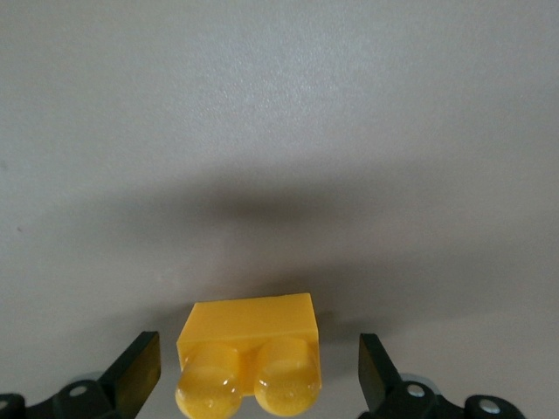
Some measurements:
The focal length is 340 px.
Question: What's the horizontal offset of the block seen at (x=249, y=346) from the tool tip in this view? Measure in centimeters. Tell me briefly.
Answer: Should be 0.5 cm left.

